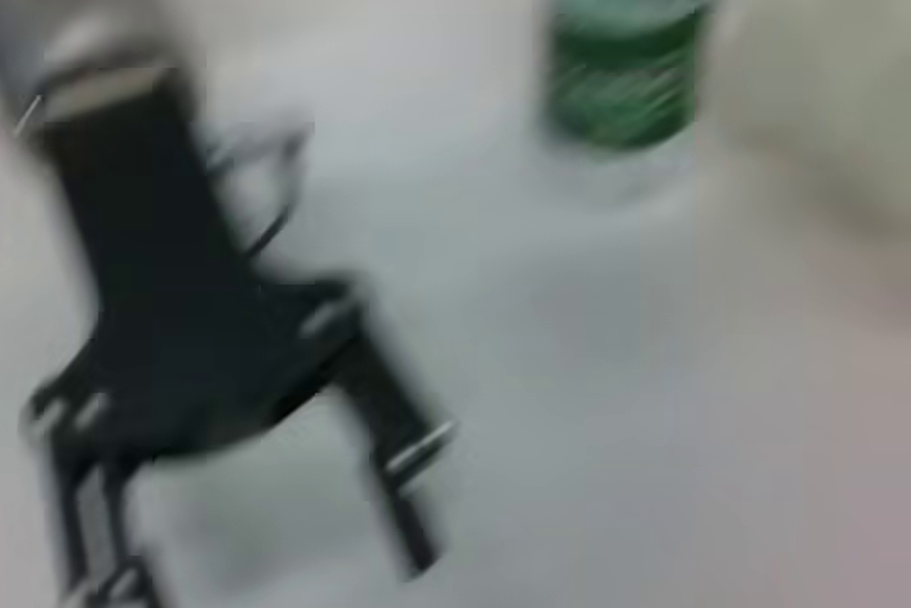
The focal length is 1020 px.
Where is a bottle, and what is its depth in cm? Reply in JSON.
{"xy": [623, 53], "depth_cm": 34.2}
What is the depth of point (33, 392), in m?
0.399
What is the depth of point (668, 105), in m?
0.366
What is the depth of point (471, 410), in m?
0.364
